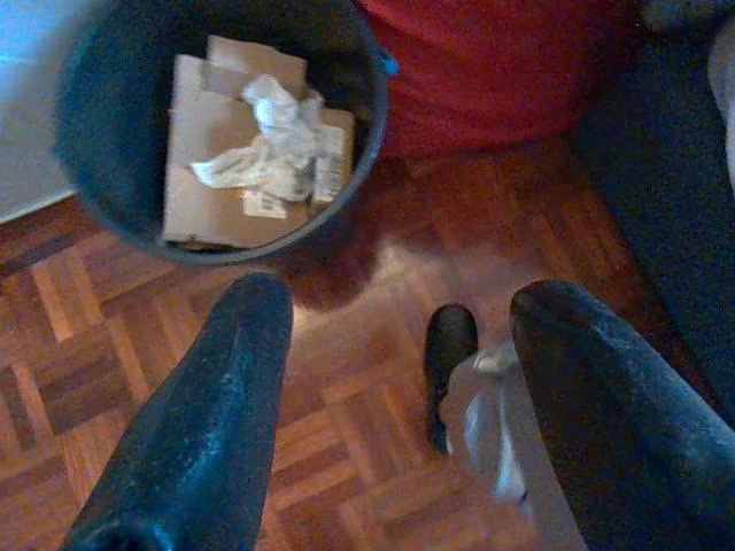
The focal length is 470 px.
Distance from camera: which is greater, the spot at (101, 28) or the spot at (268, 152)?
The spot at (268, 152)
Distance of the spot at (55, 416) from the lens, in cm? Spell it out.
Sixty-seven centimetres
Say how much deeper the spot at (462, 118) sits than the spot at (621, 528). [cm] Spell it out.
Fifty-two centimetres
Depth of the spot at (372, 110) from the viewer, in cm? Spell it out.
Forty-one centimetres
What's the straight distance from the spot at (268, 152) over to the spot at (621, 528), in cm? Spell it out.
Fifty-two centimetres
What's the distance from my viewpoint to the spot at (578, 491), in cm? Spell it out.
Eight centimetres
